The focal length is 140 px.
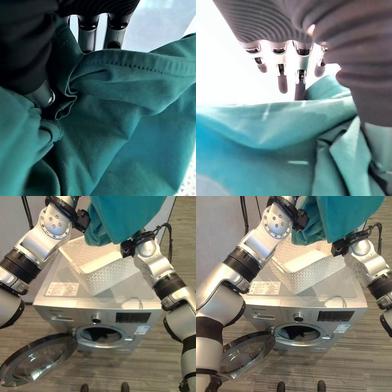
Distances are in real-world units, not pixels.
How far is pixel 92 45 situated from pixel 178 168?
140mm

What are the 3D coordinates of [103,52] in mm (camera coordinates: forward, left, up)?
(86, -3, 26)

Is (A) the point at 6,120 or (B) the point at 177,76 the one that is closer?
(A) the point at 6,120

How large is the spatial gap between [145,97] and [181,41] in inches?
2.16

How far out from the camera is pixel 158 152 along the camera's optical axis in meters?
0.153

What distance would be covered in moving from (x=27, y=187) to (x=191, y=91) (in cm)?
16.0

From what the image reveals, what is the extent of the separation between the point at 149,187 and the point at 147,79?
0.102 meters

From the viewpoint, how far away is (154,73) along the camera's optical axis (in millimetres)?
97

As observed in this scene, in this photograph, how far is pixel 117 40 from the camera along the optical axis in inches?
4.79

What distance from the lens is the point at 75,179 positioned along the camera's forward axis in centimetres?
9.6

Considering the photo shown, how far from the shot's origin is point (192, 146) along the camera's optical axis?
0.523 feet

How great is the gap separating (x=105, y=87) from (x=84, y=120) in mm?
32

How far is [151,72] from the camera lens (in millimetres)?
96

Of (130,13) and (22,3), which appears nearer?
(22,3)

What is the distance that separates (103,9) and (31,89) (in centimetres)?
5.8

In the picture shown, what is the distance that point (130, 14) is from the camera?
9.4cm

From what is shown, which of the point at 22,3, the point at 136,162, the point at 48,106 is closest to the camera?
the point at 22,3

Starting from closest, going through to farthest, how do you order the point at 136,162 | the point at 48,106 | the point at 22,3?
the point at 22,3 < the point at 48,106 < the point at 136,162

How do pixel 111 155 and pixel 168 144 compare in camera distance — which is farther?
pixel 168 144

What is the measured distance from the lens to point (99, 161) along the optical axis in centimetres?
10.6

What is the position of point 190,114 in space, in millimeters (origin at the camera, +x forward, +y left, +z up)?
(163, -91, -17)

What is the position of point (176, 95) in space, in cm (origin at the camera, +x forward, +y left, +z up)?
(12.1, -5.8, 0.2)

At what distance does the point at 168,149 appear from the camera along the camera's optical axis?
0.155 m
